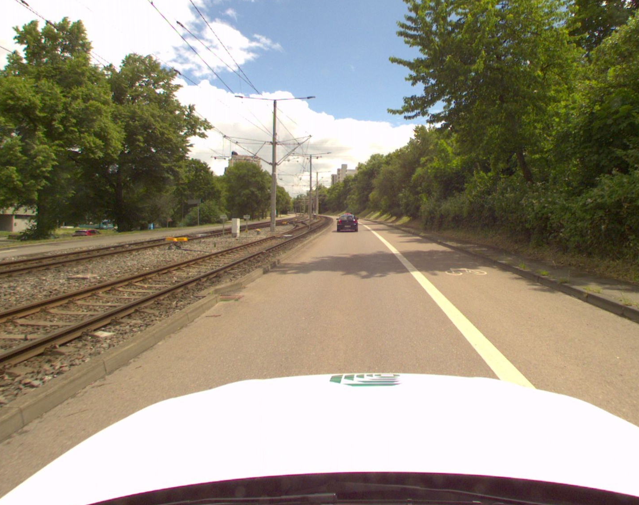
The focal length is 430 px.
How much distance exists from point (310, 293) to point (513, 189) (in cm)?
1241

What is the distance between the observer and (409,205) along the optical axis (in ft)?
146

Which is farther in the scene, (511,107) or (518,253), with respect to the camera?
(518,253)

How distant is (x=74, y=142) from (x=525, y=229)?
77.4 ft

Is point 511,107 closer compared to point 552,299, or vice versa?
point 552,299

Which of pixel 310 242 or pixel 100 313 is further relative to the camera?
pixel 310 242

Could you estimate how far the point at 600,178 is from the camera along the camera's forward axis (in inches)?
382

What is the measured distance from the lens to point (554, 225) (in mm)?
11386

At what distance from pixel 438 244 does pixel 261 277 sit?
11.6 meters

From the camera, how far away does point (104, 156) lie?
28.1 m

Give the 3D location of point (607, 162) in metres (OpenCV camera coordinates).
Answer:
(7.64, -2.33, 10.56)

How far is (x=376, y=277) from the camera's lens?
10143 mm

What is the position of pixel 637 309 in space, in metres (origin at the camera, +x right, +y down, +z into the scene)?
(4.43, 0.78, 5.70)

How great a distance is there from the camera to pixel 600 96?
10702 millimetres

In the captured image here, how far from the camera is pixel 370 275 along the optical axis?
10.6 metres

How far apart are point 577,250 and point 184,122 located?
3451 centimetres

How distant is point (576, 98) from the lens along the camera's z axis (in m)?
11.5

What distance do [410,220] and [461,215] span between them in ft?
76.4

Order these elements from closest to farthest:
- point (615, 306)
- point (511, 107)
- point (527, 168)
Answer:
1. point (615, 306)
2. point (511, 107)
3. point (527, 168)

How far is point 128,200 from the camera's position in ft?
132

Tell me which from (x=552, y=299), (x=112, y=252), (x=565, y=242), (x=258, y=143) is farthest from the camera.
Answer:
(x=258, y=143)

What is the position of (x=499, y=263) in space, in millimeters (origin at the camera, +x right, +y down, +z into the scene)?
(4967, 298, 11459)

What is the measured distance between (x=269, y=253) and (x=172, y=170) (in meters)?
22.3
